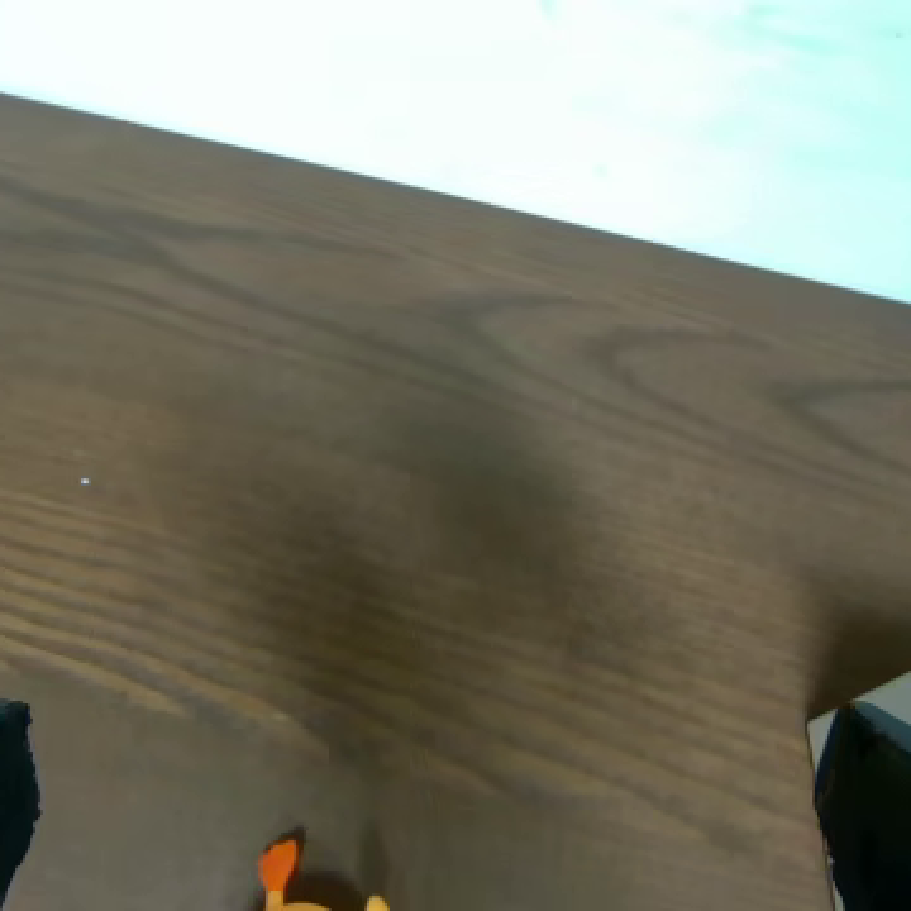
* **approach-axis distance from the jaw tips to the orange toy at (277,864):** 14.2 cm
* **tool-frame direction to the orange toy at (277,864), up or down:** down
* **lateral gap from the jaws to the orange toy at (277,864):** 5.4 cm left
